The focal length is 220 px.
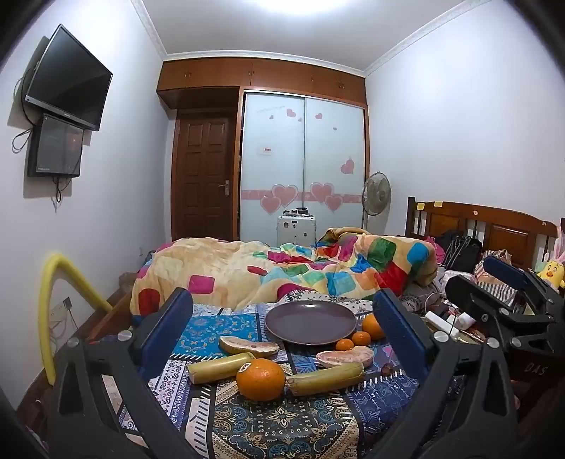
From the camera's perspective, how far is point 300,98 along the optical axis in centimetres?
217.2

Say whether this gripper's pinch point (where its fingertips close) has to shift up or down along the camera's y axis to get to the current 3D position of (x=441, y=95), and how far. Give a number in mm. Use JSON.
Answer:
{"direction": "up", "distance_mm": 1103}

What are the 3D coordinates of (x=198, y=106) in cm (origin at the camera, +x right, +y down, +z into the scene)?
(-113.9, -163.9, 243.4)

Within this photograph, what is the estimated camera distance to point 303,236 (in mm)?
1990

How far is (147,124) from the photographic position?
5.944 feet

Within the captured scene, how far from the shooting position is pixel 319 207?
7.814 feet

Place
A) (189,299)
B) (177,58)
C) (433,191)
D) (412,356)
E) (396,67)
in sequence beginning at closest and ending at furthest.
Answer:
(412,356)
(189,299)
(433,191)
(396,67)
(177,58)

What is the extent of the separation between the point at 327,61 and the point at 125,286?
3.23 meters

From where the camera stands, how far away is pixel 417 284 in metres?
0.82

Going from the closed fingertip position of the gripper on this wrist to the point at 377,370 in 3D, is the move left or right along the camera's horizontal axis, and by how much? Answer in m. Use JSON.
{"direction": "right", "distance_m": 0.154}

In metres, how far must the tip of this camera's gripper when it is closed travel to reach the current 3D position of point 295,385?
0.20

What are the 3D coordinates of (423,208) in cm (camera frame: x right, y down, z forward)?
(116.9, -15.9, 152.5)

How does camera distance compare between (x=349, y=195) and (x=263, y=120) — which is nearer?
(x=263, y=120)

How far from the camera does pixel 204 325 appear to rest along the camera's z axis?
41.6cm

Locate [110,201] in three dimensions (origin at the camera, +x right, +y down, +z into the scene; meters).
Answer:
(-1.359, -0.207, 1.302)

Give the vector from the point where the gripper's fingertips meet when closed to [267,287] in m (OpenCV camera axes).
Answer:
(-0.050, 0.157, 0.549)

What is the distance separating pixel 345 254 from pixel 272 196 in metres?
1.36

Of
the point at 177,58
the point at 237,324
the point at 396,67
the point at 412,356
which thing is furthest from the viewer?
the point at 177,58

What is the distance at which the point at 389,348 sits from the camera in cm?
32.7

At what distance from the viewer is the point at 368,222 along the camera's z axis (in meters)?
2.35

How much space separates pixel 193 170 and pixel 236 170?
88.0 cm

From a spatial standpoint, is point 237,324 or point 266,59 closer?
point 237,324

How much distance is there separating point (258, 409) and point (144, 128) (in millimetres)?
2480

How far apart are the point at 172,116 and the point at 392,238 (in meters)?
3.04

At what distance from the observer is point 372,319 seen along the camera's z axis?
0.37 metres

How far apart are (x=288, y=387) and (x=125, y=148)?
81.57 inches

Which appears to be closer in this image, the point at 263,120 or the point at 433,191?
the point at 433,191
